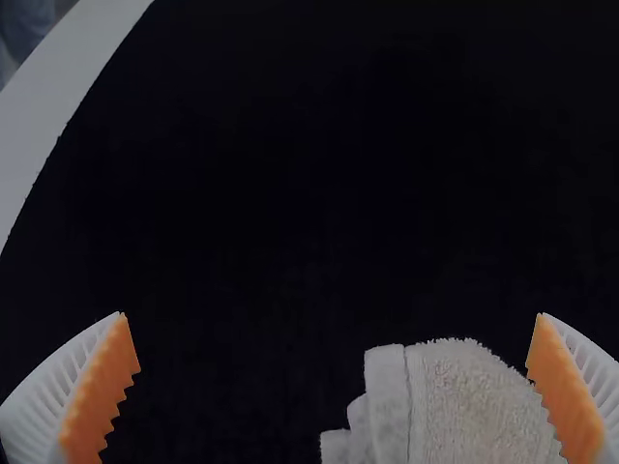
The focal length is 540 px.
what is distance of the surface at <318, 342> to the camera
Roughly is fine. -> 27 cm
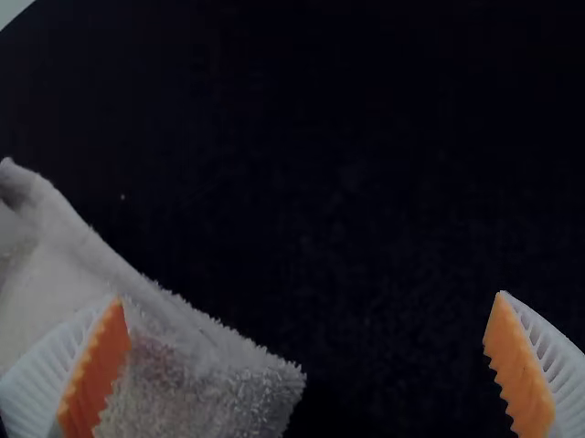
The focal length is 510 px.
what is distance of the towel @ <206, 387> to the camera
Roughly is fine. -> 15 cm
